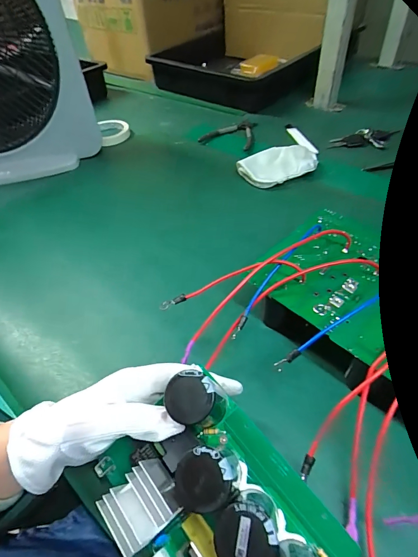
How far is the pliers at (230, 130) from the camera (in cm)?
70.6
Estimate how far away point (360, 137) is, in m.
0.64
